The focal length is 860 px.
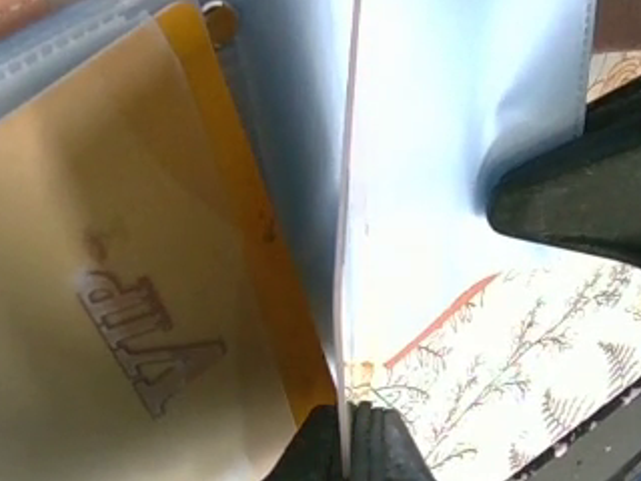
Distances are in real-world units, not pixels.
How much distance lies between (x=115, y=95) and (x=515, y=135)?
84mm

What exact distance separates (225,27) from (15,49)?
32mm

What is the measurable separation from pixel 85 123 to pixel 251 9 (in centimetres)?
3.2

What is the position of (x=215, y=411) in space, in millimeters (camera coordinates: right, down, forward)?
(-16, 27, 135)

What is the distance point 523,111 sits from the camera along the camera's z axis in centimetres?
16.0

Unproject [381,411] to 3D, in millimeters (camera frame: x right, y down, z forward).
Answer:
(10, 27, 134)

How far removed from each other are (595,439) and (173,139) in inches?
9.41

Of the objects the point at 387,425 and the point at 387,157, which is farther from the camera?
the point at 387,157

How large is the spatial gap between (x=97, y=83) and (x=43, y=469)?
5.2cm

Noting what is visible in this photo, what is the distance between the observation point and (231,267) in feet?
0.421

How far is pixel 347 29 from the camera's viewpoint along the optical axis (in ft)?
0.425

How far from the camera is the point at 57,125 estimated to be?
0.335ft

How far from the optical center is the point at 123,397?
0.396 ft

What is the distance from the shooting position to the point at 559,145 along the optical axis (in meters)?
0.169

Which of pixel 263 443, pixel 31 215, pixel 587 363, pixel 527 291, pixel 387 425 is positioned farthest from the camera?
pixel 587 363

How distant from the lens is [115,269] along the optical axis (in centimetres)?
11.4

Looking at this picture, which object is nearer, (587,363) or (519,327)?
(519,327)

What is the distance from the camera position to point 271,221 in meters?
0.132

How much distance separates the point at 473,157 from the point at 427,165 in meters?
0.011

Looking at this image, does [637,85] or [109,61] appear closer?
[109,61]

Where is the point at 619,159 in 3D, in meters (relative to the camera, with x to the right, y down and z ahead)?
(0.056, -0.015, 0.158)

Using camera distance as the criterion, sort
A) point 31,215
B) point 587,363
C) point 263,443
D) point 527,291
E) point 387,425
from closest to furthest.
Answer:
point 31,215
point 387,425
point 263,443
point 527,291
point 587,363

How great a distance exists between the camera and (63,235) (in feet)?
0.350
